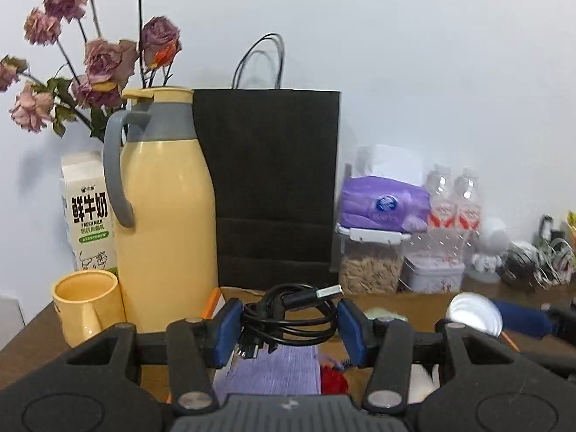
Q1. Moving from the yellow jug to the purple pouch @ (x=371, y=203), does the horizontal pixel coordinate increase?
[1] no [2] yes
A1. 2

Q2. In photo terms, if a rope tied to the yellow jug is pulled leftwards, does the yellow jug move away from the centre or toward the centre?
[1] away from the centre [2] toward the centre
A2. 1

